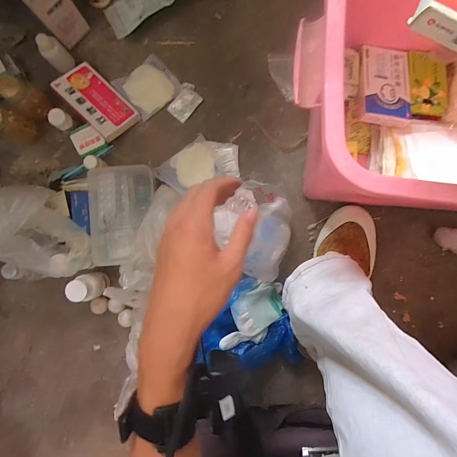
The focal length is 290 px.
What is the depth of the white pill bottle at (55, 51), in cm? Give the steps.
Edge pixels: (36, 34), (71, 70)
Real size ≈ 9.1 cm
Size in pixels = √((71 - 36)² + (70 - 34)²) = 50 px
Distance = focal length × real size / size in pixels = 290 × 9.1 / 50 = 52.8 cm
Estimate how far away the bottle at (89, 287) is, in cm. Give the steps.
Edge pixels: (65, 295), (109, 279)
Real size ≈ 8.4 cm
Size in pixels = √((109 - 65)² + (295 - 279)²) = 47 px
Distance = focal length × real size / size in pixels = 290 × 8.4 / 47 = 51.8 cm
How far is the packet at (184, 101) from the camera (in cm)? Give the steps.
Edge pixels: (194, 86), (171, 115)
Real size ≈ 7.1 cm
Size in pixels = √((194 - 171)² + (115 - 86)²) = 37 px
Distance = focal length × real size / size in pixels = 290 × 7.1 / 37 = 55.6 cm
